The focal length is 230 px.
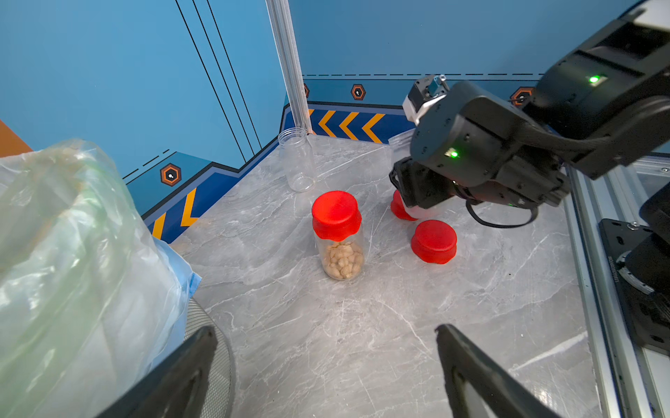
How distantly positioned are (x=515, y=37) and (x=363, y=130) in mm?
403

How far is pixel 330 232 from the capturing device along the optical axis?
315 millimetres

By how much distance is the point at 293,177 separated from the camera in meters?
0.539

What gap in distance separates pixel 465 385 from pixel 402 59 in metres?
0.657

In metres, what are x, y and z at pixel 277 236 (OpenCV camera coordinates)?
(-0.119, 0.053, 0.483)

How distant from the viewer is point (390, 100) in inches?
26.09

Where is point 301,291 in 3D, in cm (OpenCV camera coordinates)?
(-5.7, 12.9, 39.3)

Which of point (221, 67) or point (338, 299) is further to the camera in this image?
point (221, 67)

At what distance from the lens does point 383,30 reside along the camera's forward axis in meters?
0.564

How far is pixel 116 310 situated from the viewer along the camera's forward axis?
0.149 m

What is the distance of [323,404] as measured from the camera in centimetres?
28.9

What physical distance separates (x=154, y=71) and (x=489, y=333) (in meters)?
0.687

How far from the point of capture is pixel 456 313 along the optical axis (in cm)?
34.1

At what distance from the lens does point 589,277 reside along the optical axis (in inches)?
13.95

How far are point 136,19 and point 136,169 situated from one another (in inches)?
9.71

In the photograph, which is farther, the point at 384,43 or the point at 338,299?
the point at 384,43

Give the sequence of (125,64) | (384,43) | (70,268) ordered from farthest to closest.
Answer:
1. (384,43)
2. (125,64)
3. (70,268)

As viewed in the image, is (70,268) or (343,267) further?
(343,267)

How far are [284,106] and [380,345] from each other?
699 mm

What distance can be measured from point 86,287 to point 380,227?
16.08 inches

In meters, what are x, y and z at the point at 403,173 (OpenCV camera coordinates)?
(0.093, -0.046, 0.321)

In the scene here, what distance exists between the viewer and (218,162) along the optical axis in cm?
59.2

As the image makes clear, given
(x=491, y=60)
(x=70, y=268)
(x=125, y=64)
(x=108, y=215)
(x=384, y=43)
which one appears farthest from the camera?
(x=384, y=43)
